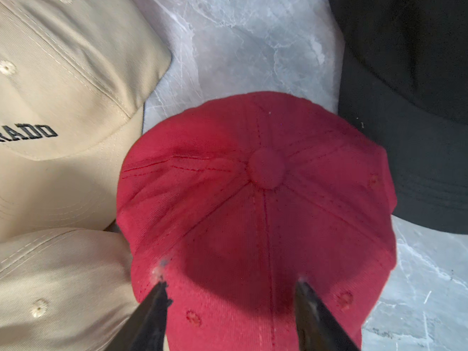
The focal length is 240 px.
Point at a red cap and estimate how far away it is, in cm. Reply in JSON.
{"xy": [258, 200], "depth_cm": 10.5}
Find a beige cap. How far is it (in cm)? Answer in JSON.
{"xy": [31, 52], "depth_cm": 15.9}
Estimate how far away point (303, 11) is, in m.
0.218
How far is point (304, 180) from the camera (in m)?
0.109
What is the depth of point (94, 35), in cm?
17.8
